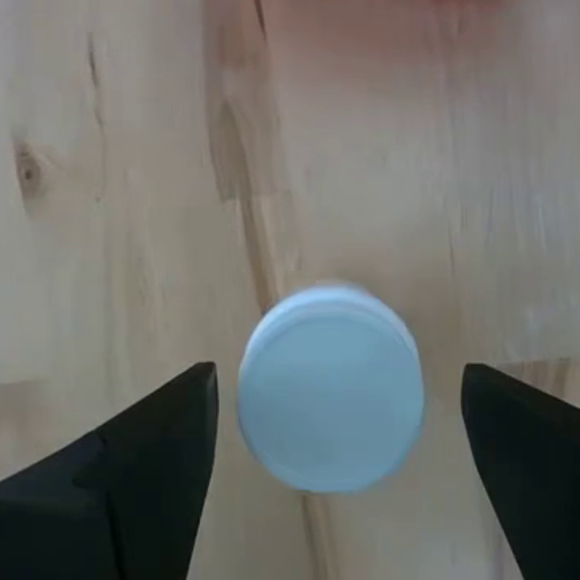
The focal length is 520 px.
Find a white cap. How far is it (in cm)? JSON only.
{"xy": [331, 372], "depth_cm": 9.6}
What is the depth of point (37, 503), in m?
0.045
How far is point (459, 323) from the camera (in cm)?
16.4
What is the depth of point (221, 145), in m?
0.166
